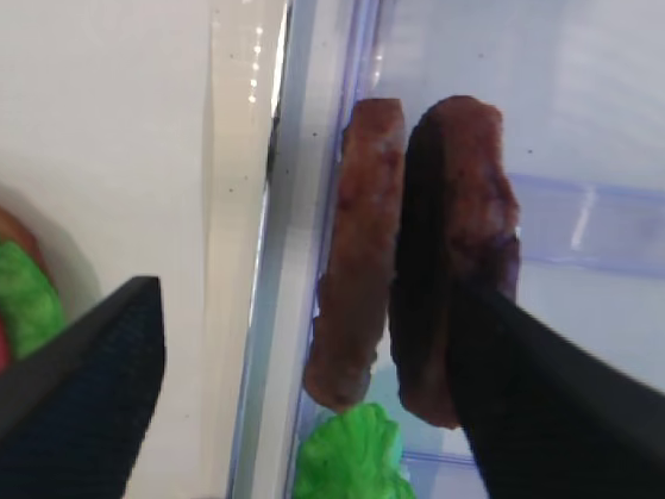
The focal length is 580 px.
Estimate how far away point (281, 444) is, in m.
0.249
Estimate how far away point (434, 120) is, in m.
0.159
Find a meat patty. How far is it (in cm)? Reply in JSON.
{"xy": [355, 285], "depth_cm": 12.8}
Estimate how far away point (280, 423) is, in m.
0.246
